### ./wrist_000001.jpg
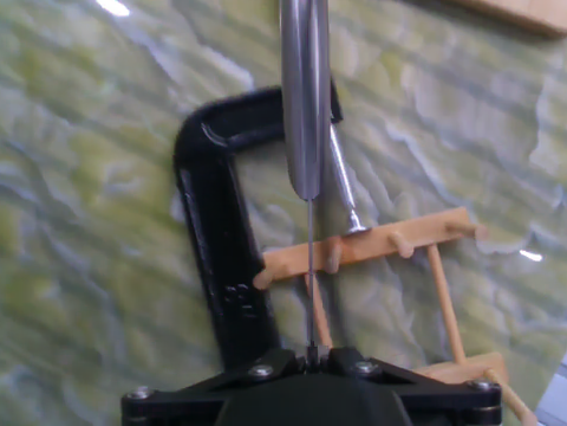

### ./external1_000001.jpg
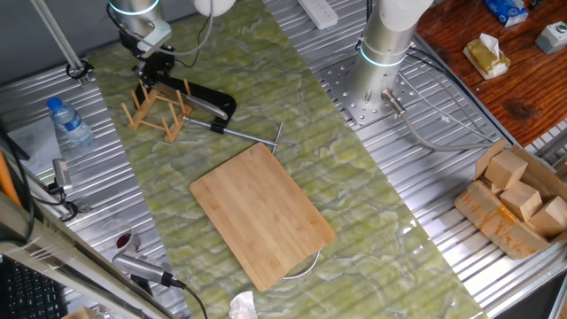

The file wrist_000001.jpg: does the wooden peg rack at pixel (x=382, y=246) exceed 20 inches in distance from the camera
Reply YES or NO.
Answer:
NO
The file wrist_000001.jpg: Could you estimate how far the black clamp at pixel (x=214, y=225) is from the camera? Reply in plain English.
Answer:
Roughly 16 inches from the viewpoint.
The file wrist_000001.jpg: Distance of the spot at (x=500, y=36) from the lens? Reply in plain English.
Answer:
15 inches, roughly.
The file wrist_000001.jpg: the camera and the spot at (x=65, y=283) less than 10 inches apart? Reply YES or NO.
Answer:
NO
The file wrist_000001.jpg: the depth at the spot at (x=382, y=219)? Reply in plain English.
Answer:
It's roughly 16 inches from the lens.
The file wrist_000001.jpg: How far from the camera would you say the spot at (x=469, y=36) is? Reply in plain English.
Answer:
Estimated at 15 inches.
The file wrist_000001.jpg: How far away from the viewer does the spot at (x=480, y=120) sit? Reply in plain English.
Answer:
The camera is 16 inches from the spot at (x=480, y=120).
